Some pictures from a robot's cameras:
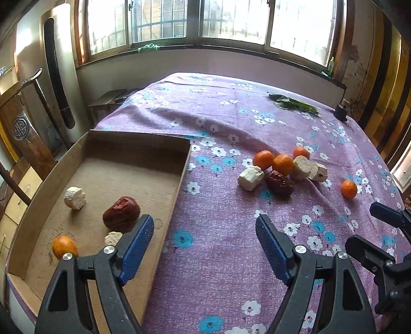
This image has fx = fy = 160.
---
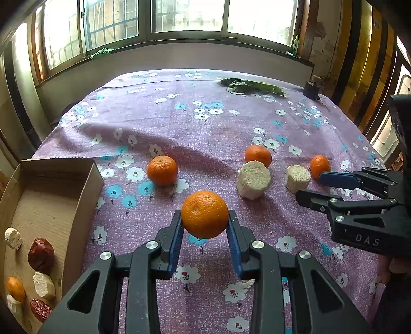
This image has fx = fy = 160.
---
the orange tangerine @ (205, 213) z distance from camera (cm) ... 10
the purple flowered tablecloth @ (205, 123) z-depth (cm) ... 26
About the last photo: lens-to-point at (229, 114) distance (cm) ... 28
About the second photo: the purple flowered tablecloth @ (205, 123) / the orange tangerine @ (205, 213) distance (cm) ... 19
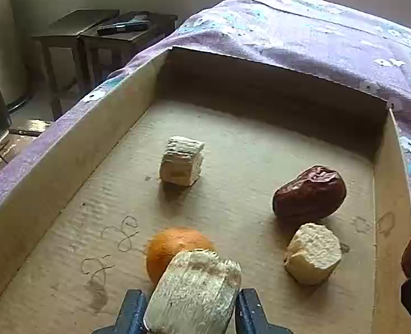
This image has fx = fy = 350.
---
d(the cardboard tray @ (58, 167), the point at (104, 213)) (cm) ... 4
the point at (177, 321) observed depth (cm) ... 10
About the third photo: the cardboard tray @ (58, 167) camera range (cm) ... 19
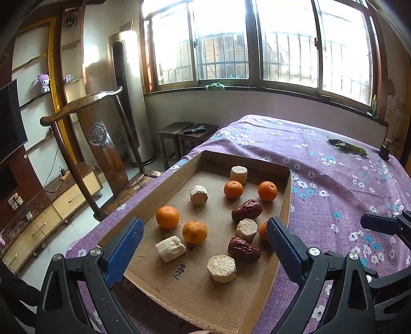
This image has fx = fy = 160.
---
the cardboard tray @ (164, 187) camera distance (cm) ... 28
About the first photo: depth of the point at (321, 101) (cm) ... 104
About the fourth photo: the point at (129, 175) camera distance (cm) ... 178
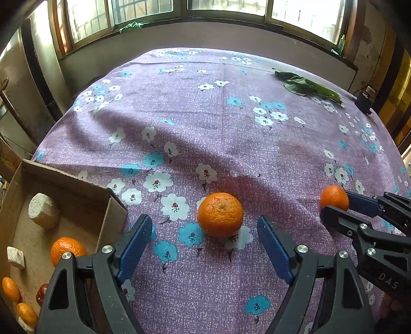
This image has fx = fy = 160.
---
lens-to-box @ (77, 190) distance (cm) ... 11
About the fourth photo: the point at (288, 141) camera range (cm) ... 49
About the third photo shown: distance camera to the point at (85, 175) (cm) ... 22
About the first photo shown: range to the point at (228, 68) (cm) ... 109
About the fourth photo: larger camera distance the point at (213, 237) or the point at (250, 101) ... point at (250, 101)
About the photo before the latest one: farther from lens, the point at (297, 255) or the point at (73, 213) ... point at (73, 213)
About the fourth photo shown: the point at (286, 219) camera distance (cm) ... 20
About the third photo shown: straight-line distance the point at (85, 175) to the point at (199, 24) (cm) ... 31
